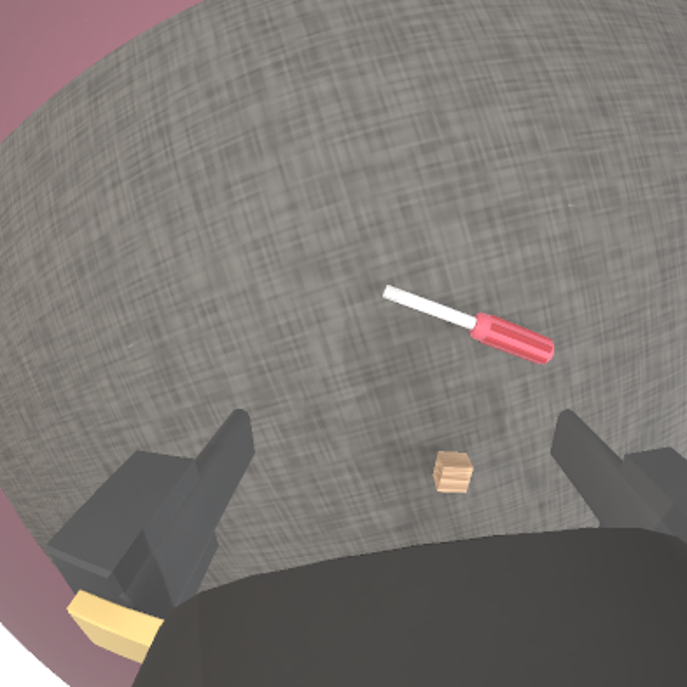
Tell me if the tool tip is pointed at the screwdriver with no more than 4 cm of miss. Answer: no
Would a 6.5 cm advance of the TCP along its approach vector fall short of the screwdriver? Answer: yes
Does the block sit on the left-hand side of the gripper in this picture? Answer: no
I need to center on the surface at 525,308. Shift left or right? Answer: right
Which direction and how far sideways to align the fingertips with the surface at 488,450? Answer: right: 8.6 cm
Suppose you drive the end effector forward by 30 cm. Would you still come up short of the surface at 525,308? Answer: no
how far is the block off the gripper line vertically in the hand cam Answer: down: 11.6 cm
